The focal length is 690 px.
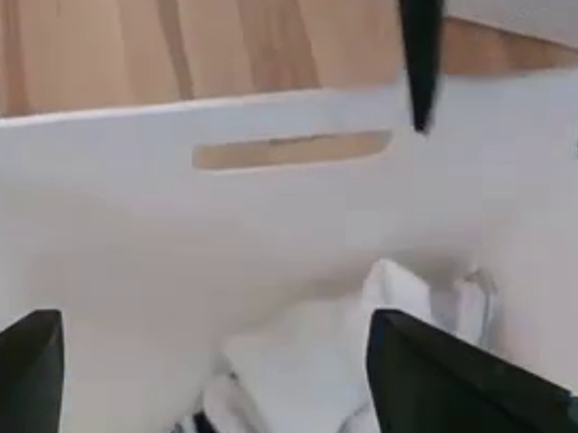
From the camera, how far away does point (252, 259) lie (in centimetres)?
37.6

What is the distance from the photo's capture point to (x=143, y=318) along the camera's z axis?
42.6cm

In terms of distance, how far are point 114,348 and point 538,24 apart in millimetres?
368

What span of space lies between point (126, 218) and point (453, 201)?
15.6cm

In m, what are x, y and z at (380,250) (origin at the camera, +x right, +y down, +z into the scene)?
(0.047, 0.019, 0.392)

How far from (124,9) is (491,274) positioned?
0.319 metres

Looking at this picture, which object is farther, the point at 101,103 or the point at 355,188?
the point at 101,103

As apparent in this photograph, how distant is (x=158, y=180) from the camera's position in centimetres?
28.6

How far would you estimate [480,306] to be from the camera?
41.2 cm

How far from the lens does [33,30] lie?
498mm

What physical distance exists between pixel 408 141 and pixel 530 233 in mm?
111

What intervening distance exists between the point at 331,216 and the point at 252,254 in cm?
5.2

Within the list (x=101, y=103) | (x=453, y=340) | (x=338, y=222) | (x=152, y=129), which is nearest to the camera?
(x=453, y=340)

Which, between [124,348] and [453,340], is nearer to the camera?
[453,340]

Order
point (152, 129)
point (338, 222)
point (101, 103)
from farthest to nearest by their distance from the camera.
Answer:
1. point (101, 103)
2. point (338, 222)
3. point (152, 129)

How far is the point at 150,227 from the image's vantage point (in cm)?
32.3

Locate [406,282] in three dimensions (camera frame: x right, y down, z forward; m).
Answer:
(0.060, 0.035, 0.388)

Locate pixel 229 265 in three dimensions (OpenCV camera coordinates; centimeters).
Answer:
(-3.4, 2.7, 38.0)

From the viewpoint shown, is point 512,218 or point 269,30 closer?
point 512,218

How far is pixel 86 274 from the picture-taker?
360 mm

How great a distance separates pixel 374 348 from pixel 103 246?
24.8cm

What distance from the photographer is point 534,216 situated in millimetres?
362

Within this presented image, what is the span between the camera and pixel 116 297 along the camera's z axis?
0.400 m
